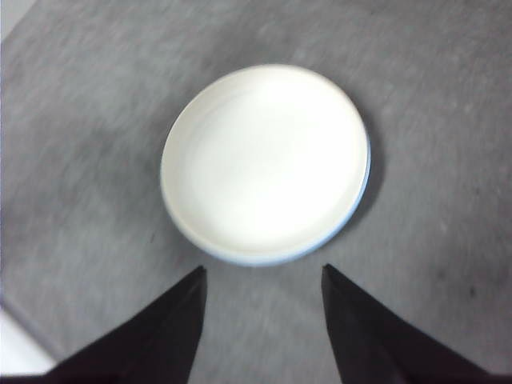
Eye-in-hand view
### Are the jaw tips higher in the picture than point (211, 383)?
Yes.

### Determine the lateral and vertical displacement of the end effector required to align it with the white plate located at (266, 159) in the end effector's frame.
Right by 0.3 centimeters, down by 3.2 centimeters.

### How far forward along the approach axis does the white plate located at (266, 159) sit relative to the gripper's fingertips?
~25.3 centimeters.

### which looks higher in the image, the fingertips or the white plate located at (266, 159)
The white plate located at (266, 159).

